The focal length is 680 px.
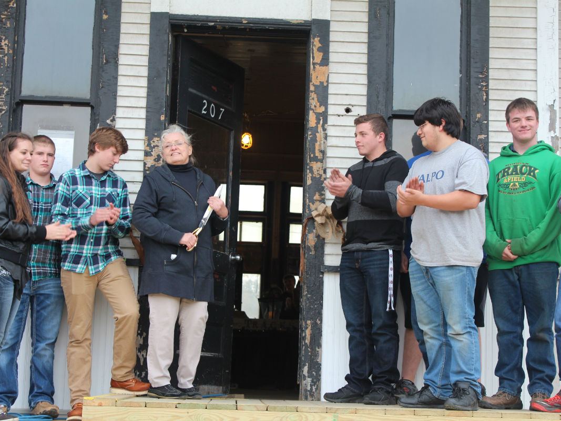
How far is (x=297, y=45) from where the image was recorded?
591 centimetres

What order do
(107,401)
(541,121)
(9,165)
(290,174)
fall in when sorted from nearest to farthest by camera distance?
(107,401) → (9,165) → (541,121) → (290,174)

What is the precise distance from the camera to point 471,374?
3.71 meters

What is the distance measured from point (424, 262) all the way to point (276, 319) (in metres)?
5.79

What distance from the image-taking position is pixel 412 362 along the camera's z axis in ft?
15.2

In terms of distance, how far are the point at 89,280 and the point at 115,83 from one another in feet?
5.21

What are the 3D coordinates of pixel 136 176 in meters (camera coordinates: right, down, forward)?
(-1.08, -0.25, 5.10)

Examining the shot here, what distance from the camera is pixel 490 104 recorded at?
523cm

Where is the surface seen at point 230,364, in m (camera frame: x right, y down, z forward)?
(-0.40, 1.24, 5.45)

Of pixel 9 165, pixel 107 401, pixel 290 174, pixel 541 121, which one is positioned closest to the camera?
pixel 107 401

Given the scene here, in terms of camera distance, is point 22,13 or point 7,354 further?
point 22,13

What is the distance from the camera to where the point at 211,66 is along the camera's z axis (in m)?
5.69

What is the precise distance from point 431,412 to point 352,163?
2.07m

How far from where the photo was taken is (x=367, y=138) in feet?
14.9

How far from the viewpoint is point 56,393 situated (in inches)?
191

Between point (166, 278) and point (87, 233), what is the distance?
74 cm

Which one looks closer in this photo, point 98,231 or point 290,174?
point 98,231

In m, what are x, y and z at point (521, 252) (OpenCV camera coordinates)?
(1.43, 0.25, 4.03)

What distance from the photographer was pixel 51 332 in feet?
15.2

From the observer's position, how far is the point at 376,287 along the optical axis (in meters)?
4.33

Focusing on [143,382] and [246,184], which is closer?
[143,382]

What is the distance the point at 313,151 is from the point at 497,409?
7.39 feet

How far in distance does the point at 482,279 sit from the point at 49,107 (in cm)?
342
